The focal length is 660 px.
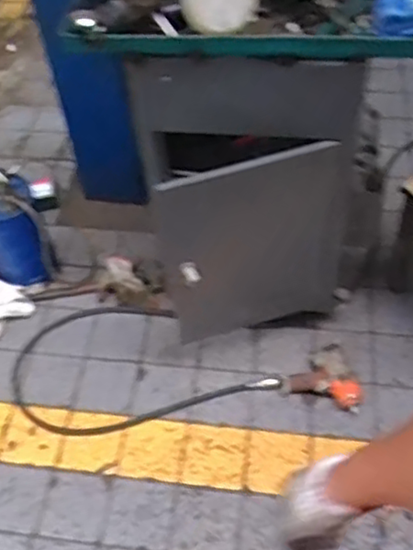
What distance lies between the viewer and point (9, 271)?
6.344ft

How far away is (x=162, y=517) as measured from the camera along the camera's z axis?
1.54 m

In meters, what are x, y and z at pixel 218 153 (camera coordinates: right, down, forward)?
(0.027, -0.261, 1.393)

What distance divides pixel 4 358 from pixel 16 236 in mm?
338

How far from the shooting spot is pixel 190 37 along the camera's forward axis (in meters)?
1.12

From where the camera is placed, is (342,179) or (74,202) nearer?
(342,179)

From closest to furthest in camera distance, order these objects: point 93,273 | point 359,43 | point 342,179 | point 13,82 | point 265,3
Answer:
point 359,43 < point 265,3 < point 342,179 < point 93,273 < point 13,82

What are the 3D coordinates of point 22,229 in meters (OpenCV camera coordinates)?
(-0.504, -0.125, 1.785)

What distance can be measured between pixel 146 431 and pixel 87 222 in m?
0.80

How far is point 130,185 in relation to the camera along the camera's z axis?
2.04 m

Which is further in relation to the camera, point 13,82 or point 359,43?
point 13,82

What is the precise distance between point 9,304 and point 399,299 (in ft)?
3.59

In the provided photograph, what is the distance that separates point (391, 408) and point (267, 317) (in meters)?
0.38

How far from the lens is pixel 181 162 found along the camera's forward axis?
1424 mm

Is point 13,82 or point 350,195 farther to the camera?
point 13,82

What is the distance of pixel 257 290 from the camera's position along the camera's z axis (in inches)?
68.55

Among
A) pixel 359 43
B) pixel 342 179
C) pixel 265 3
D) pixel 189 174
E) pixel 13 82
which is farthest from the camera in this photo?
pixel 13 82

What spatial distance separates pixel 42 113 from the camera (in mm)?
2471

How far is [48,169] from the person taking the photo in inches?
84.09

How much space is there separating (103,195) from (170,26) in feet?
3.44

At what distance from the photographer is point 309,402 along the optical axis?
1673mm

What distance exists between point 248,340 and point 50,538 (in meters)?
0.67

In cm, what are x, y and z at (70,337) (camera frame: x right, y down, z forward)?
(-38.6, 17.7, 187.6)
